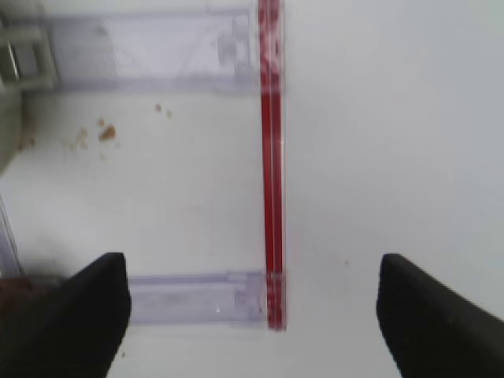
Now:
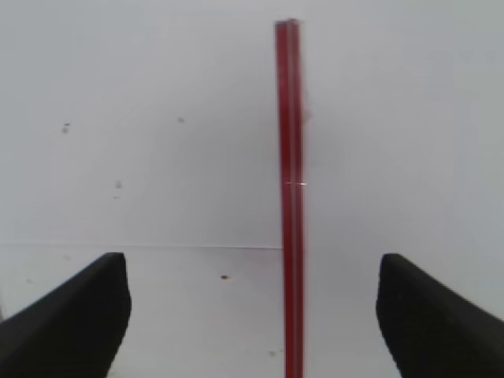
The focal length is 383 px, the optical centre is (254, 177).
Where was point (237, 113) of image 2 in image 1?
out of view
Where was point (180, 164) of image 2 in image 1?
out of view
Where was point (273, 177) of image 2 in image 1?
out of view
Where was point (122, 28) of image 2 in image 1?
out of view
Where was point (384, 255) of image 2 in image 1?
on the gripper
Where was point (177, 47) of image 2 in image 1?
out of view
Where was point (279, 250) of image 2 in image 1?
out of view
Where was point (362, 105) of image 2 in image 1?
out of view
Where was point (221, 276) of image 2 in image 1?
out of view
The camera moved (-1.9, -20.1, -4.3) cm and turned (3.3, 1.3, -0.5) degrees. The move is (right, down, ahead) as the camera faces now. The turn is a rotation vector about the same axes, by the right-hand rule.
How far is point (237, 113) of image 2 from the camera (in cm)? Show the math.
In image 1: out of view, so can't triangulate
Depth by eye ≈ 17.8 cm
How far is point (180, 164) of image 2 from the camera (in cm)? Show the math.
In image 1: out of view, so can't triangulate
Depth by eye ≈ 18.6 cm
